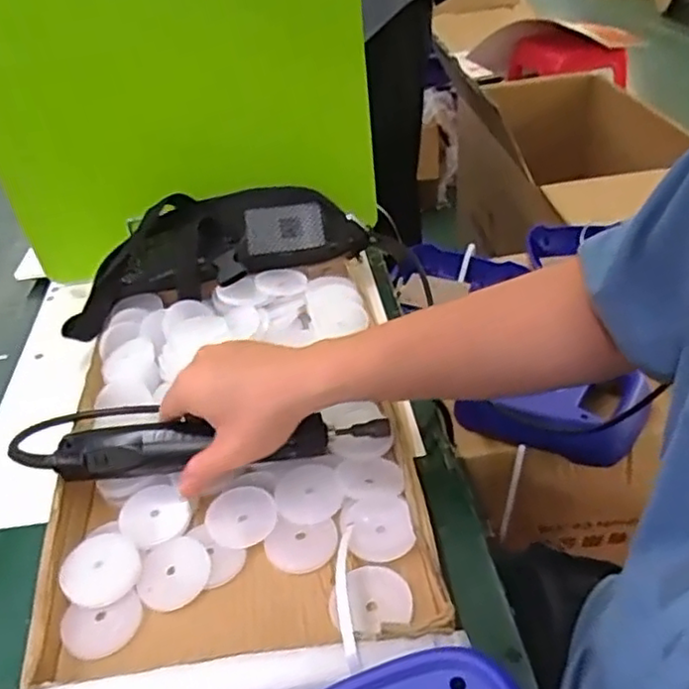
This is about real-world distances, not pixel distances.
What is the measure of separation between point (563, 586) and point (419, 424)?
0.17 metres

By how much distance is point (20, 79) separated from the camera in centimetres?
66.0

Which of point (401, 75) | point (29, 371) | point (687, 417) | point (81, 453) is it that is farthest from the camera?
point (401, 75)

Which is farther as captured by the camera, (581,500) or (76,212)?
(76,212)

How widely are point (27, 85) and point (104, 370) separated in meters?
0.32

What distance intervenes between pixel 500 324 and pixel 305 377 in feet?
0.46

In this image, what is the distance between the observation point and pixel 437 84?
228.3 cm

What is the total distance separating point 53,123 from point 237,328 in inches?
12.72

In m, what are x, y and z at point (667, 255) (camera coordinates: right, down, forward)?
(0.174, -0.048, 0.358)

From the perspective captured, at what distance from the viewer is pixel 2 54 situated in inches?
24.86

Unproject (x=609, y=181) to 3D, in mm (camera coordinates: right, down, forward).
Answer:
(539, -331, 1353)

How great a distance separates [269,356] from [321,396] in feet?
0.17

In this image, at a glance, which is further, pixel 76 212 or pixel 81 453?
pixel 76 212

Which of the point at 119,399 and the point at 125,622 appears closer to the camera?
the point at 125,622

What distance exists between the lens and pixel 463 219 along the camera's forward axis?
1755 mm

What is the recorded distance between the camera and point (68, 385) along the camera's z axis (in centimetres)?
64.6

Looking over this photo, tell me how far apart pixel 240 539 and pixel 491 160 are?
1.49 m

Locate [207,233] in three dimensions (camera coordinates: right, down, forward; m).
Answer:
(-0.134, -0.108, 0.634)

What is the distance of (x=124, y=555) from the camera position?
44.9cm

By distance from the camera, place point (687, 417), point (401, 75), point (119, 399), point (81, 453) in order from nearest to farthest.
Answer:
point (687, 417)
point (81, 453)
point (119, 399)
point (401, 75)

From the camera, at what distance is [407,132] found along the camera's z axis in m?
1.39

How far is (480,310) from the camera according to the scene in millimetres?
469

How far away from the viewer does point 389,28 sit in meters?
1.23
